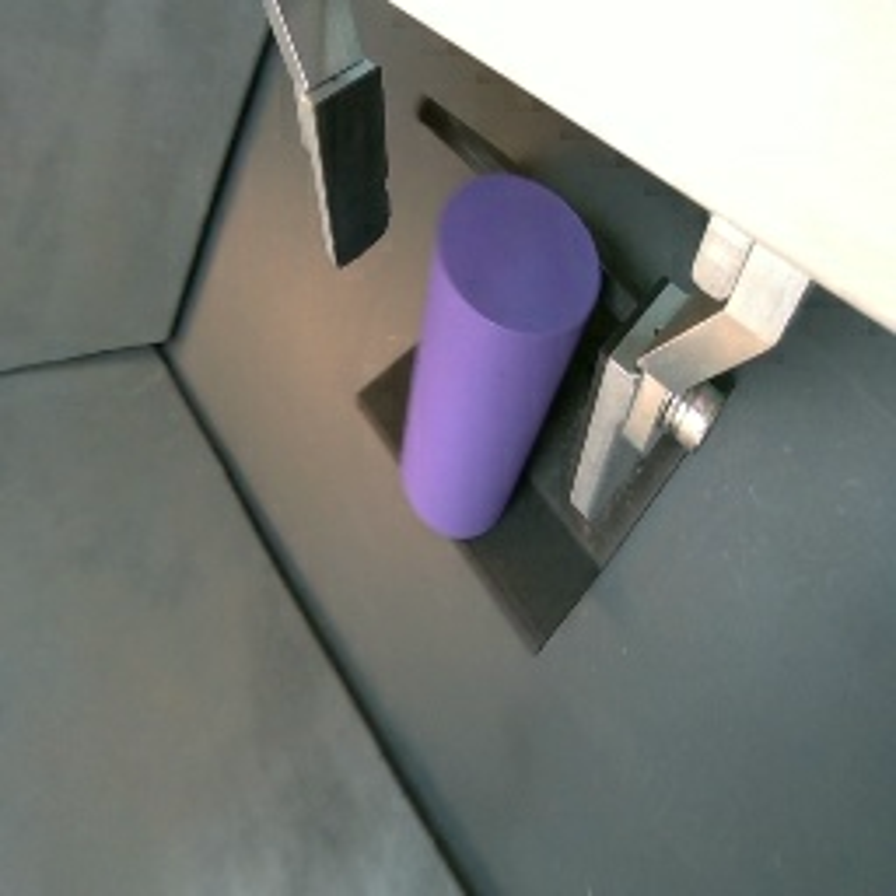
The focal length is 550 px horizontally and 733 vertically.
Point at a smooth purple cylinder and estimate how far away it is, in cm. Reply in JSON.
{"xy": [516, 274], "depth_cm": 15.6}
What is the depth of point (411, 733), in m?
0.305
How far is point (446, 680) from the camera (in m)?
0.289
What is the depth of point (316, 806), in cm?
29.4
